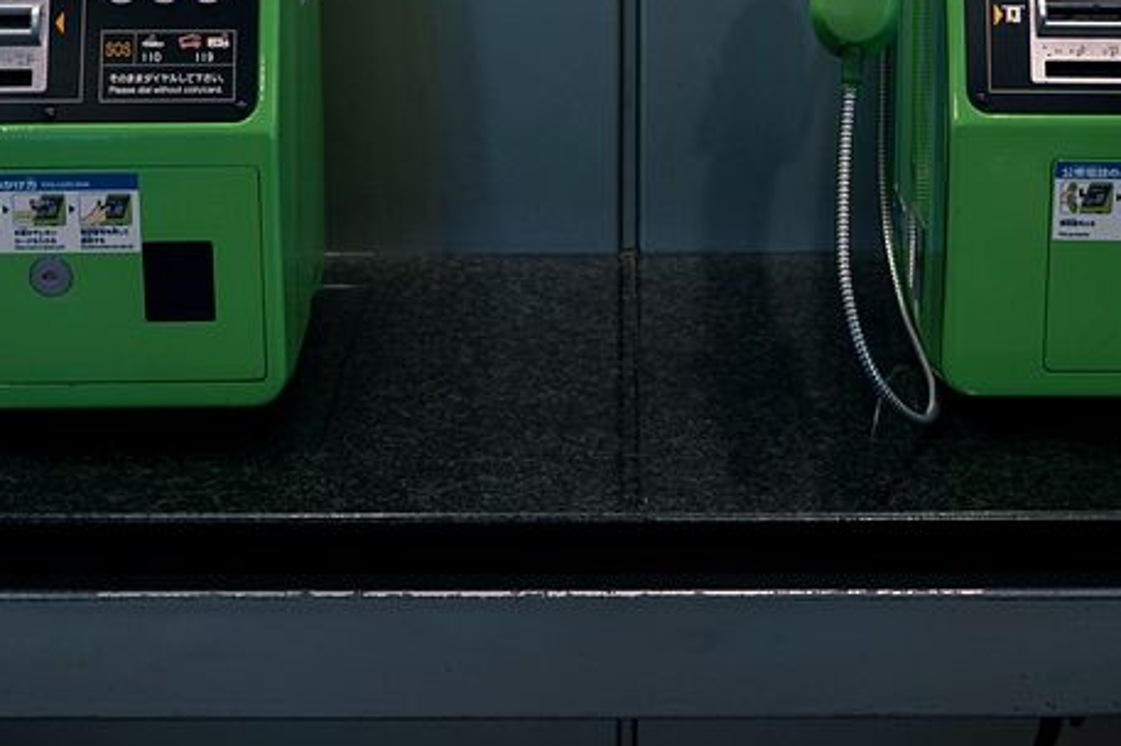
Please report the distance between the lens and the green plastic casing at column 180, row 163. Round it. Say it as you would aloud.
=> one hundred fifty-four centimetres
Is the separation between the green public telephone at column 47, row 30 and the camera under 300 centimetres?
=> yes
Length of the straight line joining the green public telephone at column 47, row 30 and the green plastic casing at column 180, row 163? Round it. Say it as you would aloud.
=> ten centimetres
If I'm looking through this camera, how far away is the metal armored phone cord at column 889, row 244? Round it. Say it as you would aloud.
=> one hundred sixty-seven centimetres
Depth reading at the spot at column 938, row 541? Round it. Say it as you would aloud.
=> one hundred forty-nine centimetres
